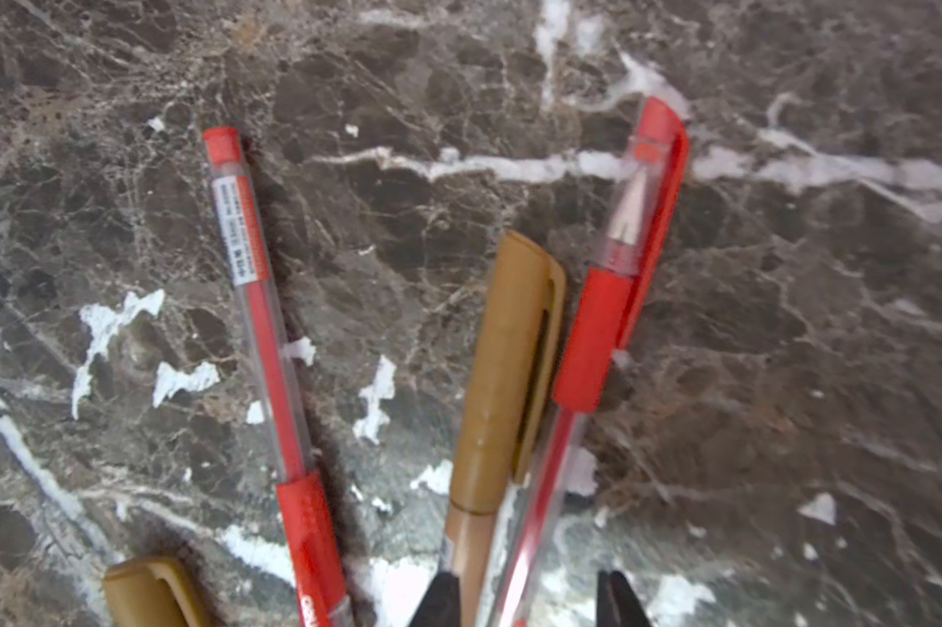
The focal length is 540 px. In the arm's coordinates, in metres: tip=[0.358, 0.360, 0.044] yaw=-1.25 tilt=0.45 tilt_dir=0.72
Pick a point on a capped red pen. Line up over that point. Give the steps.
Capped red pen: at (552, 479)
Where the gripper would land: (543, 479)
Gap right in the picture ≈ 0.002 m
Gap up in the picture ≈ 0.000 m
Picture right, in the arm's axes = (cos(yaw), sin(yaw)) = (cos(-1.25), sin(-1.25)) = (0.315, -0.949)
Picture up, in the arm's axes = (-sin(yaw), cos(yaw)) = (0.949, 0.315)
Move = gap right × picture right + gap up × picture up = 0.002 × (0.315, -0.949) + 0.000 × (0.949, 0.315) = (0.001, -0.002) m
Goal = tip + move = (0.358, 0.360) + (0.001, -0.002) = (0.359, 0.358) m
Distance to move = √(0.001² + (-0.002)²) = 0.002 m
Lined up before moving (within 0.02 m)? 0.002 < 0.02, so yes
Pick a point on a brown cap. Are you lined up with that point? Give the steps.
Brown cap: at (509, 368)
Where the gripper would land: (543, 479)
Gap right in the picture ≈ -0.007 m
Gap up in the picture ≈ 0.024 m
Picture right, in the arm's axes = (cos(yaw), sin(yaw)) = (cos(-1.25), sin(-1.25)) = (0.315, -0.949)
Picture up, in the arm's axes = (-sin(yaw), cos(yaw)) = (0.949, 0.315)
Move = gap right × picture right + gap up × picture up = -0.007 × (0.315, -0.949) + 0.024 × (0.949, 0.315) = (0.021, 0.014) m
Goal = tip + move = (0.358, 0.360) + (0.021, 0.014) = (0.379, 0.374) m
Distance to move = √(0.021² + 0.014²) = 0.025 m
Lined up (within 0.02 m)? 0.025 ≥ 0.02, so no
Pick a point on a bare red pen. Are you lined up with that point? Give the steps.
Bare red pen: at (259, 313)
Where the gripper would land: (543, 479)
Gap right in the picture ≈ -0.071 m
Gap up in the picture ≈ 0.034 m
Picture right, in the arm's axes = (cos(yaw), sin(yaw)) = (cos(-1.25), sin(-1.25)) = (0.315, -0.949)
Picture up, in the arm's axes = (-sin(yaw), cos(yaw)) = (0.949, 0.315)
Move = gap right × picture right + gap up × picture up = -0.071 × (0.315, -0.949) + 0.034 × (0.949, 0.315) = (0.010, 0.078) m
Goal = tip + move = (0.358, 0.360) + (0.010, 0.078) = (0.368, 0.438) m
Distance to move = √(0.010² + 0.078²) = 0.079 m
Lined up (within 0.02 m)? 0.079 ≥ 0.02, so no
